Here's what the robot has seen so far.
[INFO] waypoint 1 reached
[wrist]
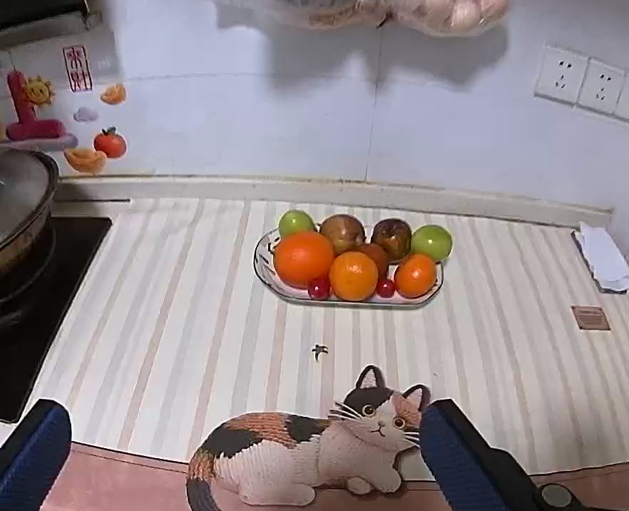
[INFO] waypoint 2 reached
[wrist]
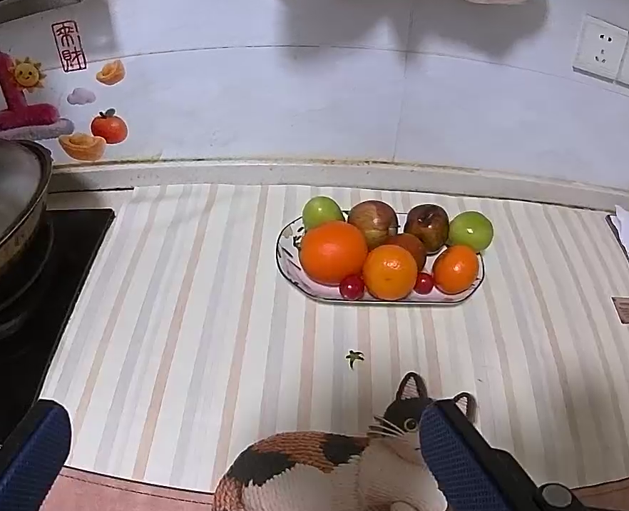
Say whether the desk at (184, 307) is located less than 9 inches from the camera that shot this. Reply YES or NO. NO
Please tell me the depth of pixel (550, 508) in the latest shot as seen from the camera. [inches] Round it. 3 inches
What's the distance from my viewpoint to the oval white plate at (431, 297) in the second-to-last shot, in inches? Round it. 25 inches
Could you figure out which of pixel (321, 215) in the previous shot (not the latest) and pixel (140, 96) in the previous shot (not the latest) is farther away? Pixel (321, 215) in the previous shot (not the latest)
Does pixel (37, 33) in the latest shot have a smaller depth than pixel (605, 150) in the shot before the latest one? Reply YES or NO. YES
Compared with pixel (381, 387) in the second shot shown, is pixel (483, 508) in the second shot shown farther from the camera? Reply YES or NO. NO
